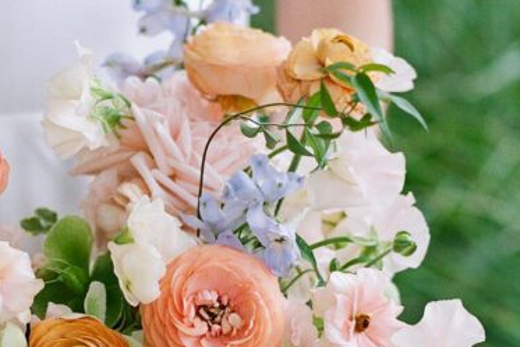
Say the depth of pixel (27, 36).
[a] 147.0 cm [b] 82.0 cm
[a] 147.0 cm
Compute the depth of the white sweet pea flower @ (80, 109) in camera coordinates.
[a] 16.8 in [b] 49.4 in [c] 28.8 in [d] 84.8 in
[b] 49.4 in
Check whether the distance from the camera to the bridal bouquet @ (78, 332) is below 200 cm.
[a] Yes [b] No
[a] Yes
